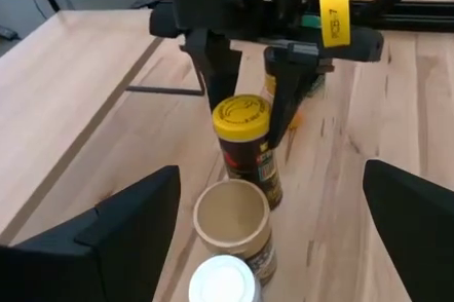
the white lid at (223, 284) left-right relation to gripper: left
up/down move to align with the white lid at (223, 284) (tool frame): 5 in down
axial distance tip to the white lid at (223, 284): 3 in
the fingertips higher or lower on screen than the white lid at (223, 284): higher
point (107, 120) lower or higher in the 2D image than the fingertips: higher
